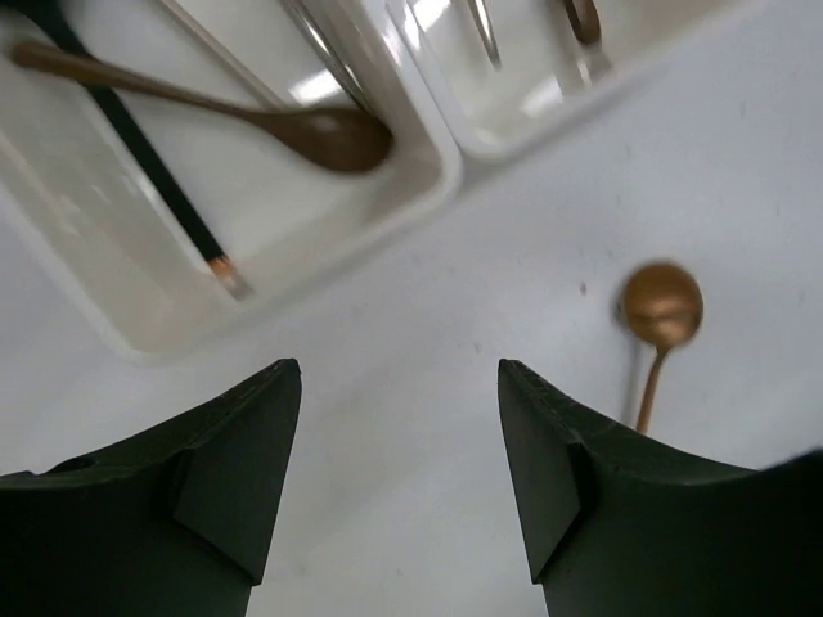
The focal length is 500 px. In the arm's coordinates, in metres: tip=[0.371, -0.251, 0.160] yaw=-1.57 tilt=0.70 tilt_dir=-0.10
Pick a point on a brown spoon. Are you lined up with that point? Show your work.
Brown spoon: at (322, 133)
Where the gripper would land if lowered straight down: (383, 297)
Error right in the image ≈ -0.027 m
Error up in the image ≈ 0.083 m
Image right, in the arm's axes = (cos(yaw), sin(yaw)) = (cos(-1.57), sin(-1.57)) = (0.001, -1.000)
Image up, in the arm's axes = (-sin(yaw), cos(yaw)) = (1.000, 0.001)
Move = error right × image right + error up × image up = -0.027 × (0.001, -1.000) + 0.083 × (1.000, 0.001) = (0.083, 0.027) m
Target = tip + move = (0.371, -0.251) + (0.083, 0.027) = (0.454, -0.224) m
Length of the move = √(0.083² + 0.027²) = 0.087 m
Lined up (within 0.02 m)? 0.087 ≥ 0.02, so no
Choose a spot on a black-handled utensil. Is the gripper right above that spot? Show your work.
Black-handled utensil: at (154, 180)
Where the gripper would land if lowered straight down: (383, 297)
Error right in the image ≈ -0.109 m
Error up in the image ≈ 0.063 m
Image right, in the arm's axes = (cos(yaw), sin(yaw)) = (cos(-1.57), sin(-1.57)) = (0.001, -1.000)
Image up, in the arm's axes = (-sin(yaw), cos(yaw)) = (1.000, 0.001)
Move = error right × image right + error up × image up = -0.109 × (0.001, -1.000) + 0.063 × (1.000, 0.001) = (0.063, 0.109) m
Target = tip + move = (0.371, -0.251) + (0.063, 0.109) = (0.434, -0.142) m
Length of the move = √(0.063² + 0.109²) = 0.126 m
Lined up (within 0.02 m)? 0.126 ≥ 0.02, so no
